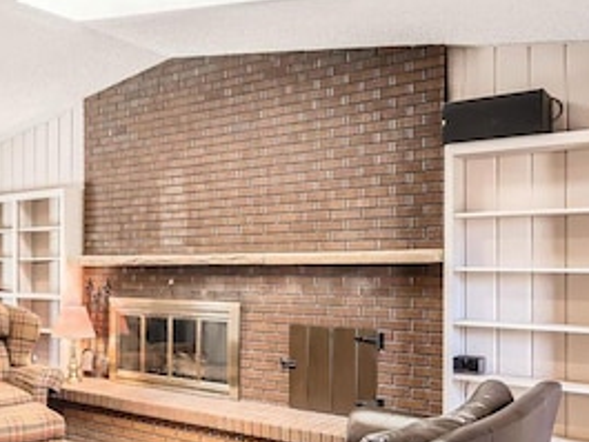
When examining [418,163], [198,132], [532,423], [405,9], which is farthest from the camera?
[198,132]

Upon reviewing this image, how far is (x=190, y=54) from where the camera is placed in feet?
16.7

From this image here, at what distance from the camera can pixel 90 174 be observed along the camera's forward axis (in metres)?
5.82

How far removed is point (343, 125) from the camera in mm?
4716

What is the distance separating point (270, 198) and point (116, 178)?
1.43 meters

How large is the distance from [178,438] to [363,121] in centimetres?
234

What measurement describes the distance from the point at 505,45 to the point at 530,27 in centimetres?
44

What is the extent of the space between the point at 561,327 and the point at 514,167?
0.89 metres

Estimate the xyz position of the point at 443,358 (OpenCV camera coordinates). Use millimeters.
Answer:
(790, 772, 4174)

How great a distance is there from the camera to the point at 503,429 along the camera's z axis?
7.78ft

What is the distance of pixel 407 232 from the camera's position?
14.6ft

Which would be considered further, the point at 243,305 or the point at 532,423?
the point at 243,305

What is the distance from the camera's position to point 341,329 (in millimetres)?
4585

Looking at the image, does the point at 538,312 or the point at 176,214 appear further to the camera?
the point at 176,214

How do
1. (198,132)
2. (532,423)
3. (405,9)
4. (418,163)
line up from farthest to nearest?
(198,132) → (418,163) → (405,9) → (532,423)

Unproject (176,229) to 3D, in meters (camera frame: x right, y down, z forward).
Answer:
(-0.87, 0.07, 5.30)

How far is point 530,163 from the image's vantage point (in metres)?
4.17

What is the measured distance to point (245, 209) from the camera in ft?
16.5

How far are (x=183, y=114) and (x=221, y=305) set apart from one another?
1440mm

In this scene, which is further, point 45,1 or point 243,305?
point 243,305

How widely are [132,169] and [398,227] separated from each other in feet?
7.18

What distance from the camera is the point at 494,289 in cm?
421

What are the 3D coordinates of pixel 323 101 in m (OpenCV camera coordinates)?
(0.14, -0.73, 4.80)
